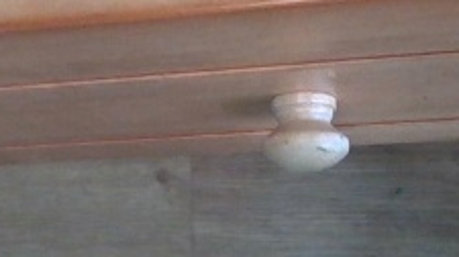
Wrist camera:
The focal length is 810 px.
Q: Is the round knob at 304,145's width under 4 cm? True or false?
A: true
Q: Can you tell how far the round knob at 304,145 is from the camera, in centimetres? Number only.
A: 22.4
